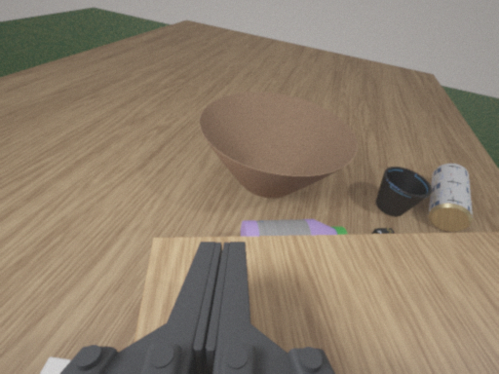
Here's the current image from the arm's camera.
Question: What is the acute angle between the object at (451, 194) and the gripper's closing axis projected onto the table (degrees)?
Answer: 59

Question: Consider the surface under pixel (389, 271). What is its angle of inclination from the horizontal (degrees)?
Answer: 0

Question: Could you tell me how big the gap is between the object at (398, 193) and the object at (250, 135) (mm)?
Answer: 74

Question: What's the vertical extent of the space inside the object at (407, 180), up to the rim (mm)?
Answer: 55

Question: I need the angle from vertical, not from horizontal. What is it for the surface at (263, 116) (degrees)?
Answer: 32

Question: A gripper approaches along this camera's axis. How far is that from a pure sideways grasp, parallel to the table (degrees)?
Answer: 42

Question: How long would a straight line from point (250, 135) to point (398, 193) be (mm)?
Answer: 254

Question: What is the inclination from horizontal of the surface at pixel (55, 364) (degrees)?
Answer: 0

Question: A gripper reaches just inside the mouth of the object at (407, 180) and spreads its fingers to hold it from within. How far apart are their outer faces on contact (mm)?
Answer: 62

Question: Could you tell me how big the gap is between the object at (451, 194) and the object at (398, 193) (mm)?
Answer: 21

